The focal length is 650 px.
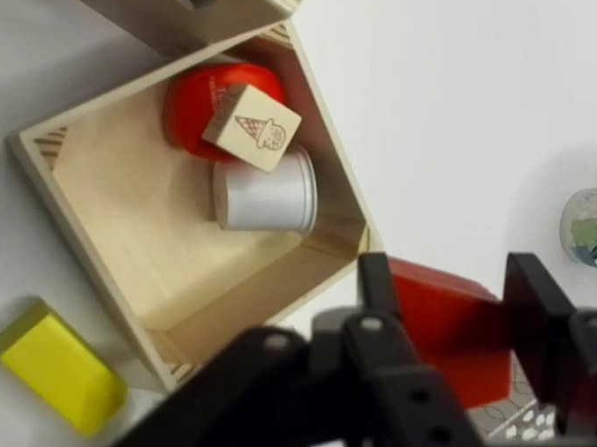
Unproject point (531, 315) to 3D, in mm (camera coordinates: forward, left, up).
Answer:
(142, -52, -21)

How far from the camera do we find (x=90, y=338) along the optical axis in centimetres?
34.0

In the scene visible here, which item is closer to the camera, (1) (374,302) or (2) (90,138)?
(1) (374,302)

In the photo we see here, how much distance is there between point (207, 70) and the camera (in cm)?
31.4

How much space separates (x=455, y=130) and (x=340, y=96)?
0.10 meters

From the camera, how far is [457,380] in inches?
6.47

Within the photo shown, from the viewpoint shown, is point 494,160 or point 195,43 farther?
point 494,160

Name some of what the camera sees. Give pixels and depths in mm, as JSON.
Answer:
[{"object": "orange block", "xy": [451, 332], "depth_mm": 160}, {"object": "open wooden tray", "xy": [102, 280], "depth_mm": 281}]

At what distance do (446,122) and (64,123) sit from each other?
0.868 feet

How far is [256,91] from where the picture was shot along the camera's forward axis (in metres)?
0.30

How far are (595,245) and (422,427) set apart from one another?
1.446 feet

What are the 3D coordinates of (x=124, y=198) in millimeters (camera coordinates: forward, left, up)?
(335, 88, 13)

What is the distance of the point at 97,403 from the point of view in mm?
325

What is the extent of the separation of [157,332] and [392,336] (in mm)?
246

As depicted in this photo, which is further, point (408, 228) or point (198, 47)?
point (408, 228)

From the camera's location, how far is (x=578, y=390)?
11.1 centimetres

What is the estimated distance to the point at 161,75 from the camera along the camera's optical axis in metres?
0.28

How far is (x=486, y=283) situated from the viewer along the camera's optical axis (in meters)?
0.48
